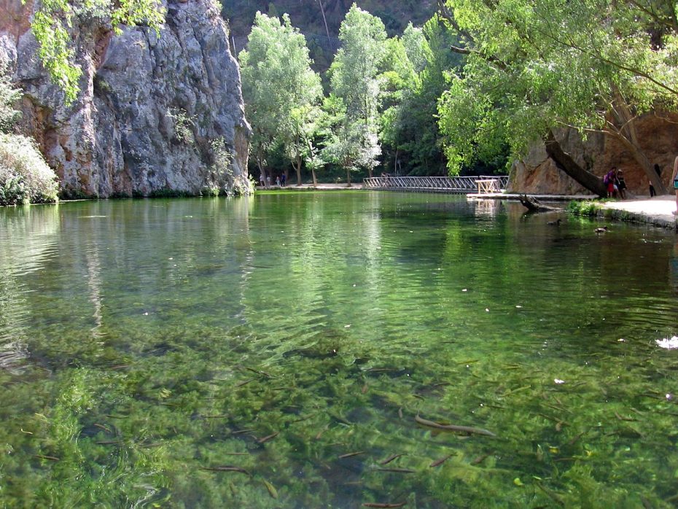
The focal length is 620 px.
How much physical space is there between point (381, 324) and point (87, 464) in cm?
349

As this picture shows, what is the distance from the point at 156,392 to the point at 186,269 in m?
5.71

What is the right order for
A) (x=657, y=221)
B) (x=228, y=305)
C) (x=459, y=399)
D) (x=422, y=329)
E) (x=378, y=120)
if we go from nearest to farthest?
(x=459, y=399) → (x=422, y=329) → (x=228, y=305) → (x=657, y=221) → (x=378, y=120)

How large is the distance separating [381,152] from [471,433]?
6246cm

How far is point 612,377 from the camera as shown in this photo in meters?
4.61

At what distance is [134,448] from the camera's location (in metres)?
3.55

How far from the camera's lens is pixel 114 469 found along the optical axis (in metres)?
3.32

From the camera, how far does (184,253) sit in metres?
11.9

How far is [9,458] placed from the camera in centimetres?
343

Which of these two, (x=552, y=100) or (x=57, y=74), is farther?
(x=552, y=100)

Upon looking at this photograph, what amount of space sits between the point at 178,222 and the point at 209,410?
16.2 meters

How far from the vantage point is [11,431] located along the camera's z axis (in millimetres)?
3756

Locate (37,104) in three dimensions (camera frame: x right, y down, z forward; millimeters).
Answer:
(-17025, -8461, 35188)

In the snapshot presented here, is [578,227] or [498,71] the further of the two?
[498,71]

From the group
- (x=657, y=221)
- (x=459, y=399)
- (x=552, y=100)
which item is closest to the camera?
(x=459, y=399)

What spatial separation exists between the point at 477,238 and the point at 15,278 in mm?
9597

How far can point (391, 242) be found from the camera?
45.0 ft

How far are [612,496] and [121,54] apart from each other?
44330mm

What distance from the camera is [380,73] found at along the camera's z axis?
230 ft

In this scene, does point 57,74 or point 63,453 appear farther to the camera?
point 57,74

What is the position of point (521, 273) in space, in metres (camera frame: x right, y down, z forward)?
(2.74, 0.29, 9.34)

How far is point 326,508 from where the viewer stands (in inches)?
115

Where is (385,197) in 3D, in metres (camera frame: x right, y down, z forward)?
(3.02, -3.73, 40.62)
